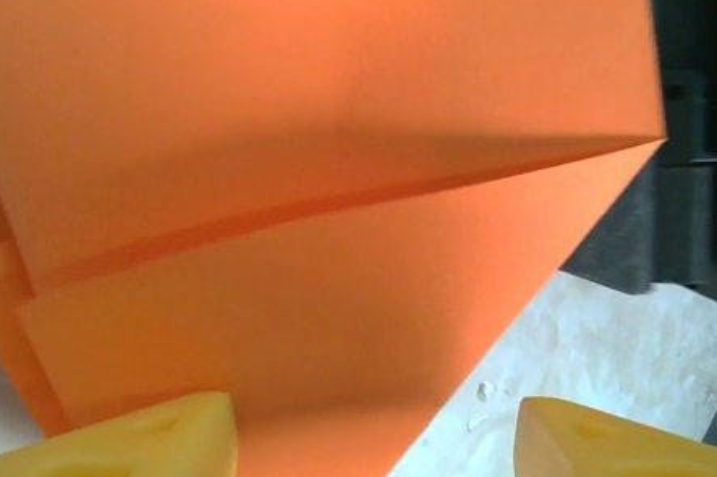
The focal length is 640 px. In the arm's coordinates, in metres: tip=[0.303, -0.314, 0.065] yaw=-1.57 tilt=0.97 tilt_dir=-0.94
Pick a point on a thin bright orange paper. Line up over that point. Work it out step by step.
Thin bright orange paper: pixel (305, 67)
Spot straight below the gripper: (367, 422)
Gap right in the image ≈ -0.018 m
Gap up in the image ≈ 0.050 m
Image right, in the arm's axes = (cos(yaw), sin(yaw)) = (cos(-1.57), sin(-1.57)) = (0.001, -1.000)
Image up, in the arm's axes = (-sin(yaw), cos(yaw)) = (1.000, 0.001)
Move = gap right · image right + gap up · image up = -0.018 · (0.001, -1.000) + 0.050 · (1.000, 0.001) = (0.050, 0.018) m
Target = tip + move = (0.303, -0.314) + (0.050, 0.018) = (0.353, -0.296) m
Length of the move = √(0.050² + 0.018²) = 0.053 m
Lined up already (within 0.02 m)? 0.053 ≥ 0.02, so no
